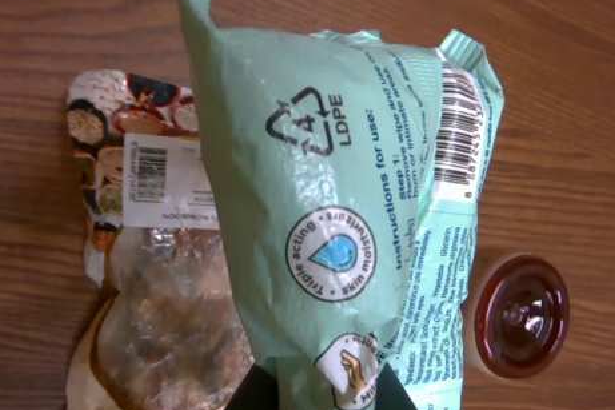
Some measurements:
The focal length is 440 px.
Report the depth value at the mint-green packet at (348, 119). 2.8 in
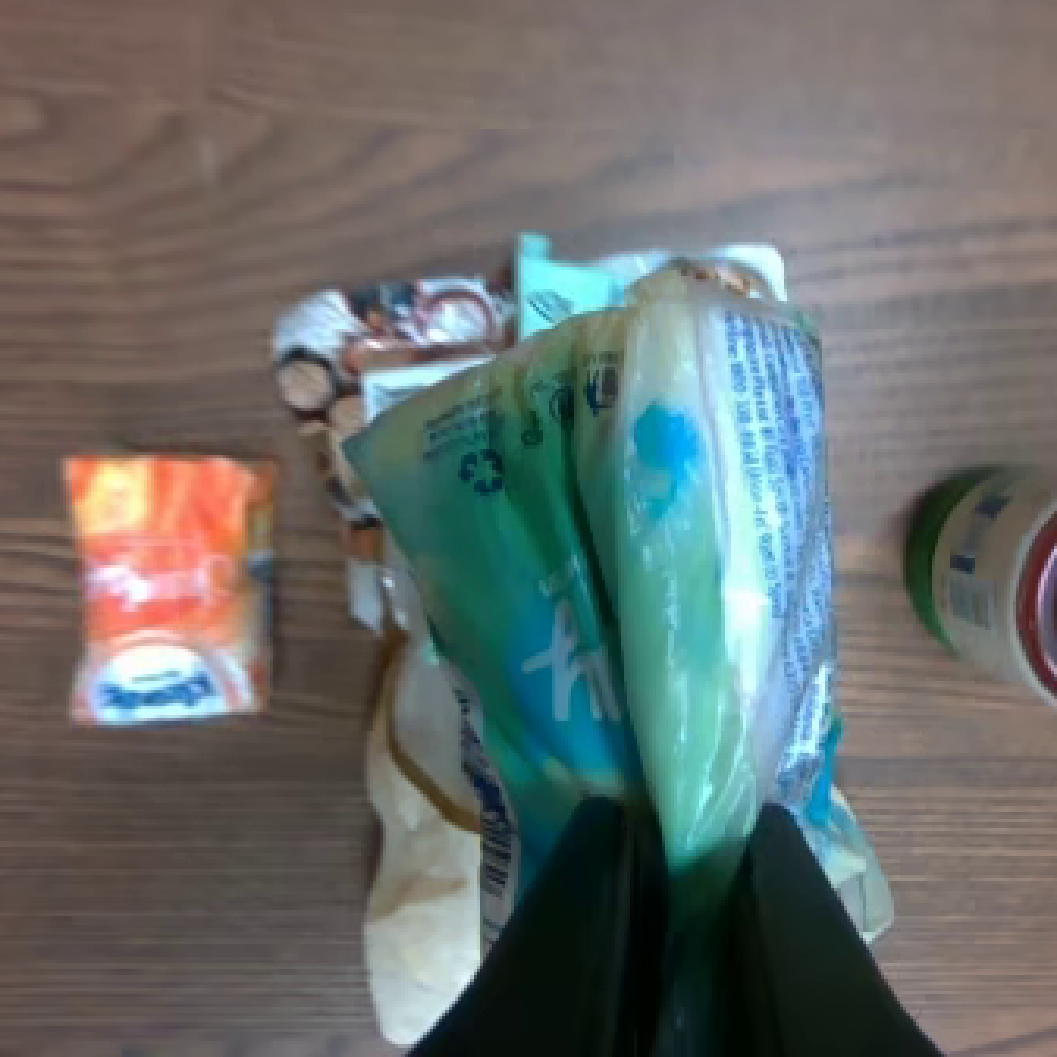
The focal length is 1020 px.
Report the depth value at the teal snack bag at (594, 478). 3.7 in
